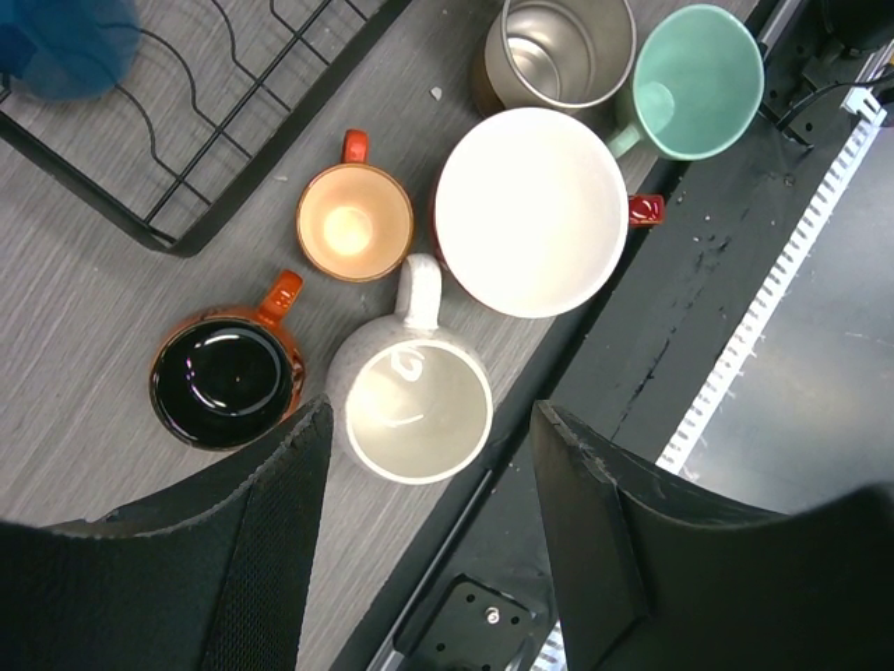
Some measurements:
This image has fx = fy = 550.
the teal mug near (693, 91) separation from fingertips (m) ... 0.344
remaining stroke from the jaw tips to the white mug near (408, 390) (m) ... 0.123
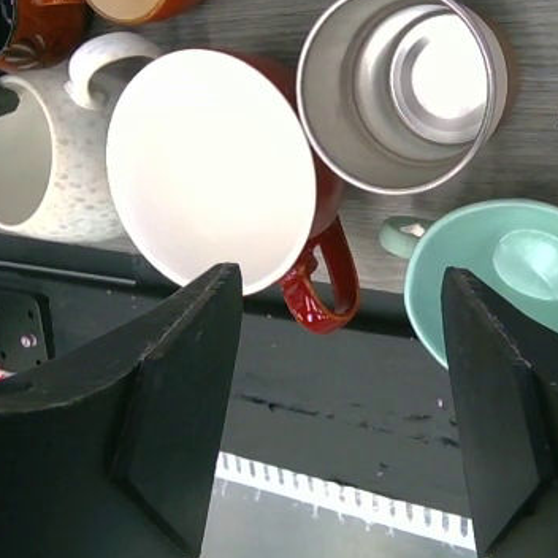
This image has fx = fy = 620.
the teal mug near (539, 254) separation from fingertips (m) ... 0.172
